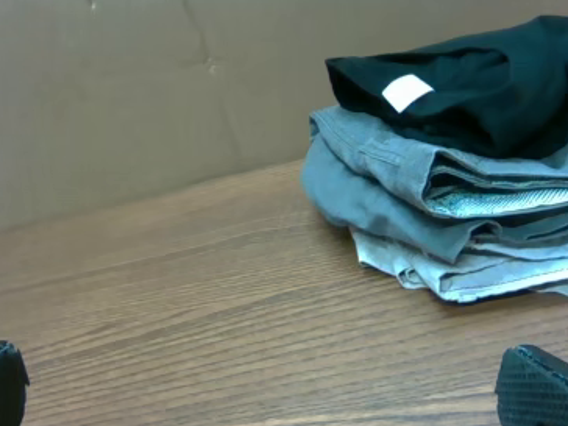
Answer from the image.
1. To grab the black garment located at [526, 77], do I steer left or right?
right
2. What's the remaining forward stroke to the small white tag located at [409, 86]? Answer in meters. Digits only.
0.346
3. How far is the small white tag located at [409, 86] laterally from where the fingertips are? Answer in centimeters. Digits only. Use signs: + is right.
12.1
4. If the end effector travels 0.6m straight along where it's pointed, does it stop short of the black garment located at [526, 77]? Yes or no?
no
